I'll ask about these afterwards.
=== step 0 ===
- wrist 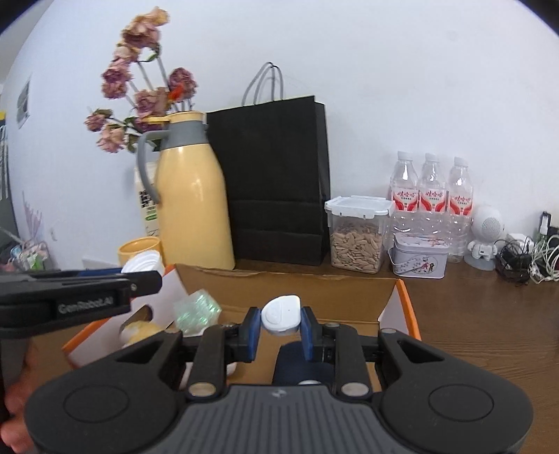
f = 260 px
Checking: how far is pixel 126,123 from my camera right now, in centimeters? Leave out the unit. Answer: 50.2
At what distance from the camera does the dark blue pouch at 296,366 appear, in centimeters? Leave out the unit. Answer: 23.0
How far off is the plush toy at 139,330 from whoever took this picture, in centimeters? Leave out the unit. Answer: 23.4
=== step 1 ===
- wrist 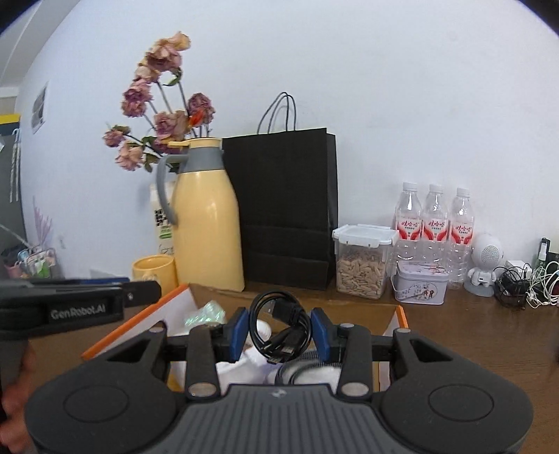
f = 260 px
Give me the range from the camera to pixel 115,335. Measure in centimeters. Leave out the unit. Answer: 25.5
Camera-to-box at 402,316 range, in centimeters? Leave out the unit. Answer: 28.5
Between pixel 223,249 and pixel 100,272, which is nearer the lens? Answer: pixel 223,249
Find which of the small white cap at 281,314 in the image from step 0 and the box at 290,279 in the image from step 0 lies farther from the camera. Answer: box
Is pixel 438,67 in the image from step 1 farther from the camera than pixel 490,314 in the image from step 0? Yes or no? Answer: yes
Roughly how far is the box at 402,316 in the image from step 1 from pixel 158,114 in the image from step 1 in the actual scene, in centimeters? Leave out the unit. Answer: 57.6
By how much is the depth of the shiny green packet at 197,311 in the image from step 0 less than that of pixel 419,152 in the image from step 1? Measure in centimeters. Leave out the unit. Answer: 19.5
